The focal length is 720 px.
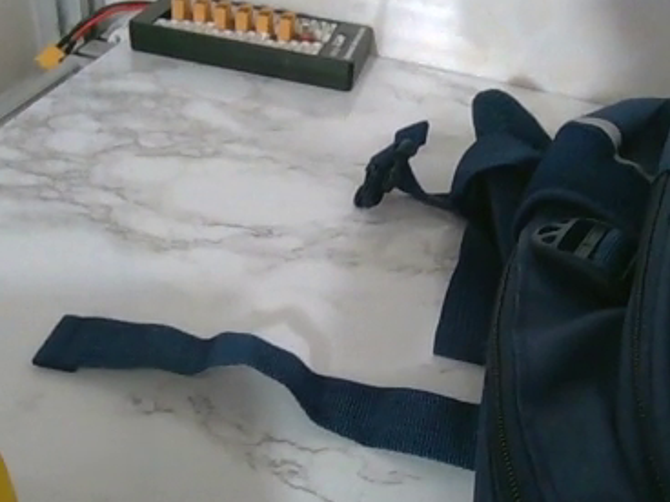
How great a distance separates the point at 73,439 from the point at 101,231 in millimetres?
108

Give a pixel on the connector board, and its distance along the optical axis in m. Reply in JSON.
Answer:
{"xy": [250, 35], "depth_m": 0.453}

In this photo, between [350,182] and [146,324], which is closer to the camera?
[146,324]

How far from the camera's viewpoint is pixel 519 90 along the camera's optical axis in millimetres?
476

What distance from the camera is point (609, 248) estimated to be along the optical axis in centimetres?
23.4

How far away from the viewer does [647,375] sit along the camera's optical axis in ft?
0.566

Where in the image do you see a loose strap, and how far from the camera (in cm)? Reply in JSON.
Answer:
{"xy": [239, 350], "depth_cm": 25.0}

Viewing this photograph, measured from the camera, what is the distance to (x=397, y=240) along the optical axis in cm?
32.4

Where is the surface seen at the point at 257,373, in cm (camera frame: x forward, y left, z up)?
(25.1, 2.7, -4.3)

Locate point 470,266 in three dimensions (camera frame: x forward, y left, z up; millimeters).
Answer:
(304, -58, -7)

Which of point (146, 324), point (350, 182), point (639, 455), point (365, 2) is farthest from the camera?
point (365, 2)

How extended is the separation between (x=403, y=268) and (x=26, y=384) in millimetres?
153

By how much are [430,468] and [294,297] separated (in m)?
0.092

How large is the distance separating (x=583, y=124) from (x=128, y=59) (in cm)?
28.4

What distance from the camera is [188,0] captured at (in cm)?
46.6

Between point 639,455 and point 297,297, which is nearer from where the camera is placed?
point 639,455

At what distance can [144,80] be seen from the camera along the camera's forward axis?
42.5cm

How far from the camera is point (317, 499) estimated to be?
0.213m

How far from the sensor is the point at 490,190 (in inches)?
12.34
